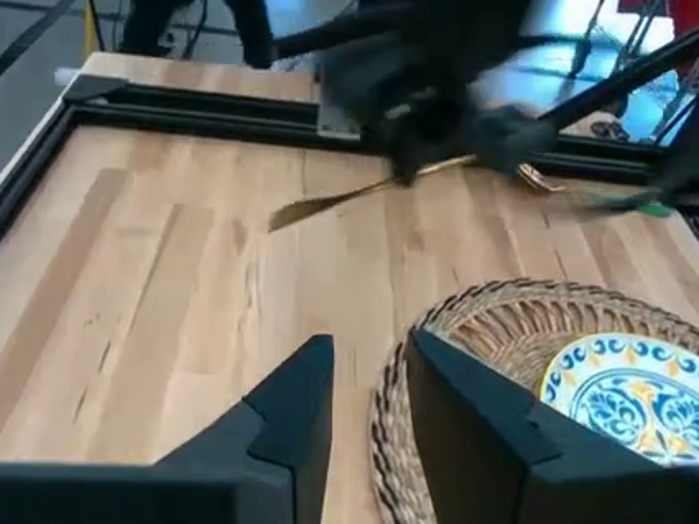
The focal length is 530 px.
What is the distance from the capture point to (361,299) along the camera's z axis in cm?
48.4

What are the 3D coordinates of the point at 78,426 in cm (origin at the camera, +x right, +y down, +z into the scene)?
(-19.0, 11.5, 36.2)

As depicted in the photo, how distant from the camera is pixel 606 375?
0.444 metres

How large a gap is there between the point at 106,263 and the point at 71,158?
0.556ft

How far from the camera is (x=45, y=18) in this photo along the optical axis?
244.3 cm

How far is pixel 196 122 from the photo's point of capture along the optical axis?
0.623 m

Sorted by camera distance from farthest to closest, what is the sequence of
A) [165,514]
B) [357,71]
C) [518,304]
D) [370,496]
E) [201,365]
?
[518,304] > [201,365] > [370,496] > [357,71] > [165,514]

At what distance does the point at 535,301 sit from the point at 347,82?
30.1 centimetres

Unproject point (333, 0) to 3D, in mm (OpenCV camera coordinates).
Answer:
(-97, -1483, 3030)

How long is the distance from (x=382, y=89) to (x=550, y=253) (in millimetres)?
338

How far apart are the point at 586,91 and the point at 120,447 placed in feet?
1.951

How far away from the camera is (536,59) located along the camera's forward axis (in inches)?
105.31

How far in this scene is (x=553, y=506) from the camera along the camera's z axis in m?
0.054

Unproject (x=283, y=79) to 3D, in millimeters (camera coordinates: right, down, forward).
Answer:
(-93, -255, 745)

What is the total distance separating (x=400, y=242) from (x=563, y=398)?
0.213 meters

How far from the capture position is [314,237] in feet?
1.751

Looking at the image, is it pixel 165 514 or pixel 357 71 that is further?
pixel 357 71

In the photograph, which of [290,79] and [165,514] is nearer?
[165,514]

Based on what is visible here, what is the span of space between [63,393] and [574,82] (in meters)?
2.670

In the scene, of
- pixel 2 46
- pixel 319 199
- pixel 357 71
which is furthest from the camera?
pixel 2 46

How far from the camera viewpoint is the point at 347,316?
1.539ft

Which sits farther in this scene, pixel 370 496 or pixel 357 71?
pixel 370 496

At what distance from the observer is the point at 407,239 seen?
0.552 m
